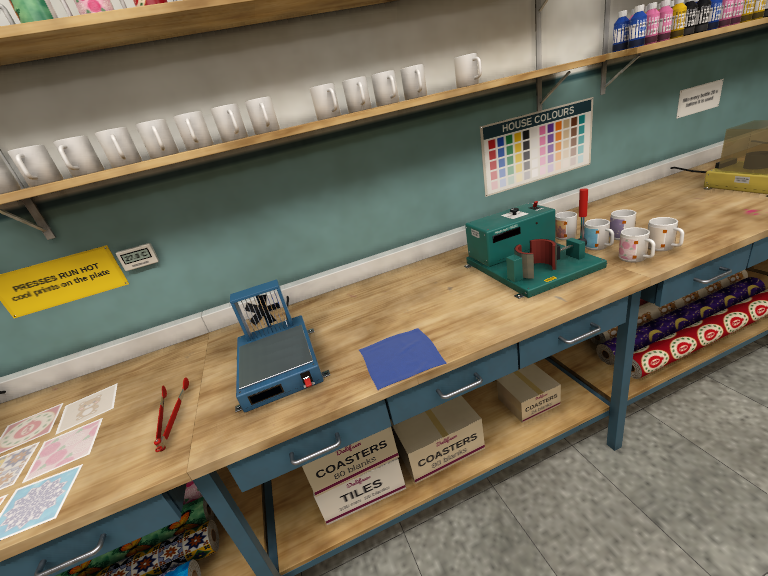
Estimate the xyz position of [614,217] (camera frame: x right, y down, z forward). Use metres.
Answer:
(0.864, -0.264, 1.377)

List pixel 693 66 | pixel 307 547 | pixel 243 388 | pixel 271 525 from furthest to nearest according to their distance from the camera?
1. pixel 693 66
2. pixel 271 525
3. pixel 307 547
4. pixel 243 388

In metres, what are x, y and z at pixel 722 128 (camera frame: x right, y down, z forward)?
(1.865, -0.879, 2.026)

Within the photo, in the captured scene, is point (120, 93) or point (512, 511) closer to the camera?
point (120, 93)

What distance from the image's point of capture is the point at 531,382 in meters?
1.512

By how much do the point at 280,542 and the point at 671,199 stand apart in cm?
210.9

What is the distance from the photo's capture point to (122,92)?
1.116m

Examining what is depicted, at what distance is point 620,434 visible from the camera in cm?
149.3

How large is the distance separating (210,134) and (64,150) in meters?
0.395

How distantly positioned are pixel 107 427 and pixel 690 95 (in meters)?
2.821

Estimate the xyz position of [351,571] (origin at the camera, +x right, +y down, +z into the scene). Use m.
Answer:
(-0.118, 1.025, 1.329)

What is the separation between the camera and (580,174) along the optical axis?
5.944 ft

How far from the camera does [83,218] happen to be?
3.927 ft

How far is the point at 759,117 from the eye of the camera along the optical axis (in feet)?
6.868

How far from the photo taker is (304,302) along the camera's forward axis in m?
1.478

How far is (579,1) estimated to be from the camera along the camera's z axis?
58.78 inches

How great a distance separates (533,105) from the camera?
1.592 metres

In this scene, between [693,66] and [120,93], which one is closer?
[120,93]

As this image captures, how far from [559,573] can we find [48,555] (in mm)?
1407

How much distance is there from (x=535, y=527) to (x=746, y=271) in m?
1.763

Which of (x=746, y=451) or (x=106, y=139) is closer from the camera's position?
(x=106, y=139)

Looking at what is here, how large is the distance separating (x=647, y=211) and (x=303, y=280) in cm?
149.6

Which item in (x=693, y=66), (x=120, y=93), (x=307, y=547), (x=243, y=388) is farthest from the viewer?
(x=693, y=66)
